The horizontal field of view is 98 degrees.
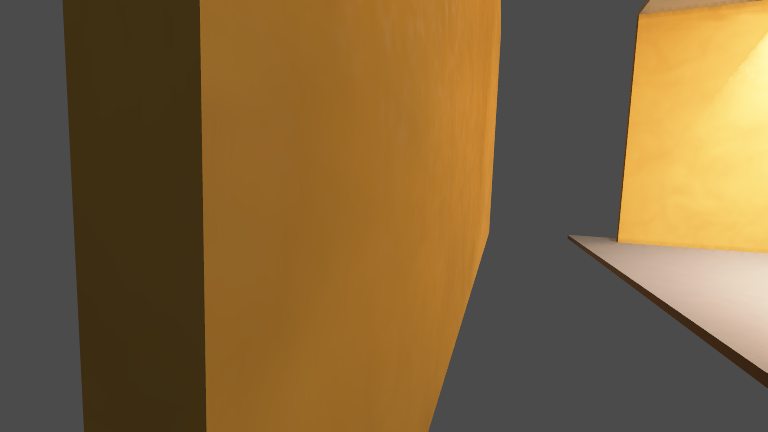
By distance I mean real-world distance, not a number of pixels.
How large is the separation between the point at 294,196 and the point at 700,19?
550.3 centimetres

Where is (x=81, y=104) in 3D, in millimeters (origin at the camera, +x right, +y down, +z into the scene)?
(-171, -63, 191)

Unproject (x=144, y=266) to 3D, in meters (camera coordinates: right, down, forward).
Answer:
(-0.130, 0.027, 0.184)

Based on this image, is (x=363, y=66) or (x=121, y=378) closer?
(x=121, y=378)

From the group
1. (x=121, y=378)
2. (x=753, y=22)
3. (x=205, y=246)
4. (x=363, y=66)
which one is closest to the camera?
(x=205, y=246)

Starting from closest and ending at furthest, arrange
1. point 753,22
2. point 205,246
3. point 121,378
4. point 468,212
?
point 205,246 < point 121,378 < point 468,212 < point 753,22

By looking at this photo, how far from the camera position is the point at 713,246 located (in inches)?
153.48

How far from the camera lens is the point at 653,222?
13.353ft

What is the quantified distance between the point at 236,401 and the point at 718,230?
5363mm

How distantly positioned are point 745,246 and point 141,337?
5.541m

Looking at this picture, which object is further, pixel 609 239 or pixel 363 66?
pixel 609 239

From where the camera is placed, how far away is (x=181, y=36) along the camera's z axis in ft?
0.539

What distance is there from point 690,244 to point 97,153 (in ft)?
17.495

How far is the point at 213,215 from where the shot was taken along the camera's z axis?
174 millimetres

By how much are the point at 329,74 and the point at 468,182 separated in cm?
125.3

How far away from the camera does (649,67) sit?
3.972 m

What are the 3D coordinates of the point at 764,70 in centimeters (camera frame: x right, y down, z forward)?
(408.8, -156.3, 364.4)

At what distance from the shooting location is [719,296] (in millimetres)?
2072

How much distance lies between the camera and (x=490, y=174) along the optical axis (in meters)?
3.938

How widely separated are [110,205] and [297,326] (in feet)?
0.463

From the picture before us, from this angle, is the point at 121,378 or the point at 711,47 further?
the point at 711,47

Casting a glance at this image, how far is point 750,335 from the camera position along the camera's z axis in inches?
59.12

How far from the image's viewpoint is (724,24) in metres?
3.724
